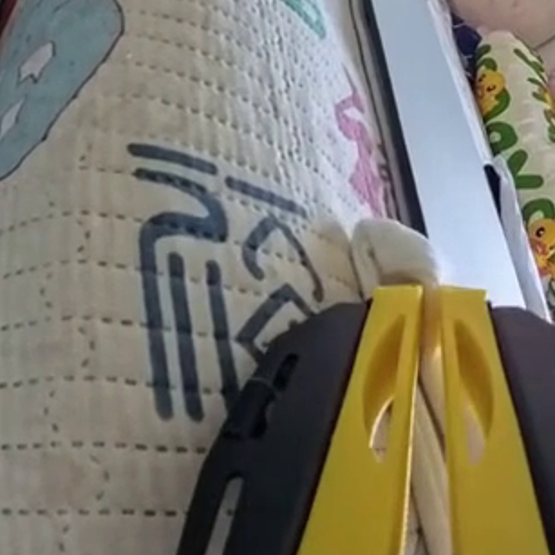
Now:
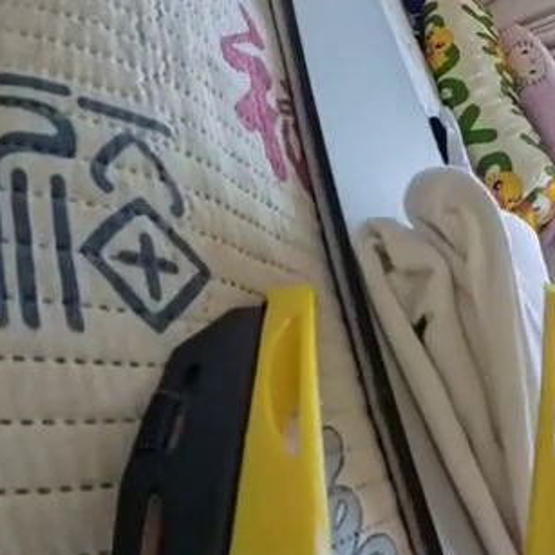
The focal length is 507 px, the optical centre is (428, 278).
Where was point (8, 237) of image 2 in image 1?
[168, 325]
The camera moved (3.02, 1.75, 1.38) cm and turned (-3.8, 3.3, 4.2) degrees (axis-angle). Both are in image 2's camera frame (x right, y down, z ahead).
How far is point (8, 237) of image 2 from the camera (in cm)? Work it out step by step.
In image 1: (168, 325)
Lens distortion: too large to triangulate
Depth ≈ 9.1 cm
